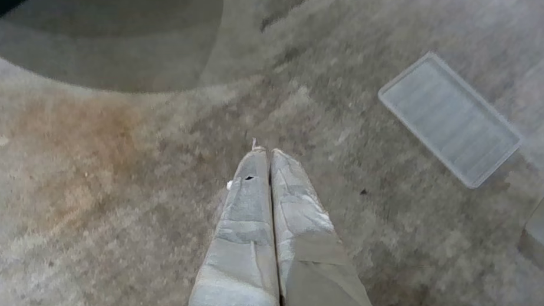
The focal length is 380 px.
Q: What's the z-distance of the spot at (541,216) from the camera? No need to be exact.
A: 77 cm
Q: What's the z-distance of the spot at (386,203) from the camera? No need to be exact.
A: 73 cm
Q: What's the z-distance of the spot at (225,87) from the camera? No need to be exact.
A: 77 cm
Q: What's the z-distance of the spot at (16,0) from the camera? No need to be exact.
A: 75 cm
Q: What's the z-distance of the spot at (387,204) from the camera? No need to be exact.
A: 73 cm
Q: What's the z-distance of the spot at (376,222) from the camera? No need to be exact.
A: 71 cm
